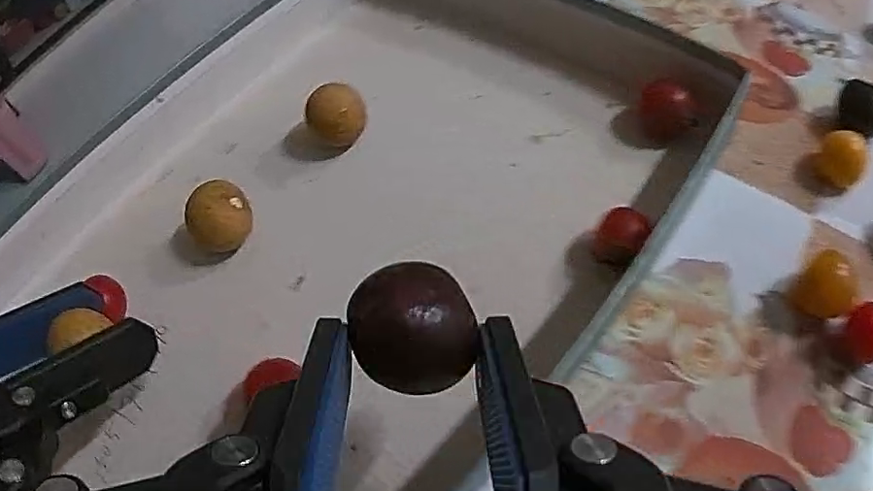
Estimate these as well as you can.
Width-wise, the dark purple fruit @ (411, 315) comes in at 2.5 centimeters.
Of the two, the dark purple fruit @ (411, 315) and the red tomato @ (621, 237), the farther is the red tomato.
